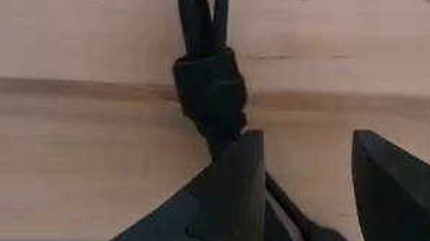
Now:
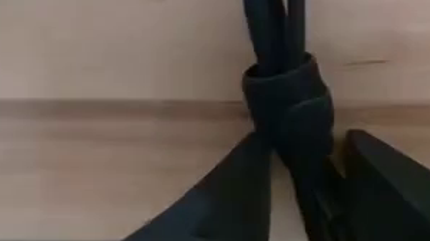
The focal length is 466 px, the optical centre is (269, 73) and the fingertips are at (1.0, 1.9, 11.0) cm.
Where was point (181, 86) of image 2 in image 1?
[109, 70]
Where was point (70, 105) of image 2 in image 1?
[5, 83]
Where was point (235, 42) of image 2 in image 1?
[164, 35]
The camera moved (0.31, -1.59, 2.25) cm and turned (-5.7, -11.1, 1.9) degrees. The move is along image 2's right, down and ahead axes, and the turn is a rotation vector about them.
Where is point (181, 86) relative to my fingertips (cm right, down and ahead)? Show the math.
Same point in image 1: (109, 70)
Lens distortion: small
With the camera's turn undone = (109, 70) rotated by (5.7, 11.1, -1.9) degrees = (204, 28)
Parallax in y = 28 − 86 = -58 px
Pixels from centre = 28 − 73 = -45 px
Depth = (focal length × move down − pixels from centre × move ahead) ÷ parallax = (466 × (-1.59) − (-45) × 2.25) ÷ (-58) = (-740.94 − (-101.25)) ÷ (-58) = -639.69 ÷ (-58) = 11.0 cm
Right of the camera = (x − centre x) × depth ÷ focal length = (181 − 269) × 11.0 ÷ 466 = -2.1 cm
Down from the camera = (y − centre y) × depth ÷ focal length = (86 − 73) × 11.0 ÷ 466 = 0.3 cm
Offset = (right, down, depth) − fingertips = (-2.1, 0.3, 11.0) − (1.0, 1.9, 11.0) = (-3.1, -1.6, 0.0) cm
If I closed now, would that point be between the fingertips? maybe
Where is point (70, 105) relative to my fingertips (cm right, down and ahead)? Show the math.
Same point in image 1: (5, 83)
Lens distortion: small
With the camera's turn undone = (5, 83) rotated by (5.7, 11.1, -1.9) degrees = (113, 44)
Parallax in y = 44 − 105 = -61 px
Pixels from centre = 44 − 73 = -29 px
Depth = (focal length × move down − pixels from centre × move ahead) ÷ parallax = (466 × (-1.59) − (-29) × 2.25) ÷ (-61) = (-740.94 − (-65.25)) ÷ (-61) = -675.69 ÷ (-61) = 11.1 cm
Right of the camera = (x − centre x) × depth ÷ focal length = (70 − 269) × 11.1 ÷ 466 = -4.7 cm
Down from the camera = (y − centre y) × depth ÷ focal length = (105 − 73) × 11.1 ÷ 466 = 0.8 cm
Offset = (right, down, depth) − fingertips = (-4.7, 0.8, 11.1) − (1.0, 1.9, 11.0) = (-5.7, -1.1, 0.1) cm
If I closed now, would that point be between the fingertips? no
